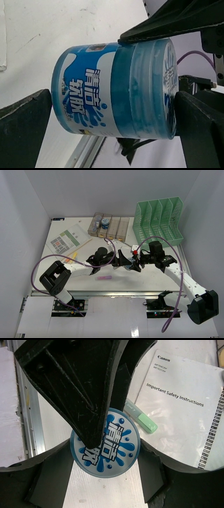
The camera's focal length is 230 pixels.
- depth to the jar at (112,89) (m): 0.128
- camera depth of the spot at pixel (36,141) (m): 0.131
- the jar at (112,89) to the spot at pixel (36,141) straight line (m): 0.053
- the spot at pixel (218,154) z distance from camera (m): 0.083
- deeper object, the spot at pixel (38,78) vs the spot at pixel (173,23): spot at pixel (38,78)
- the spot at pixel (156,160) z-depth (m): 0.586
- the spot at pixel (207,46)/the spot at pixel (208,115) farther from lens: spot at pixel (207,46)
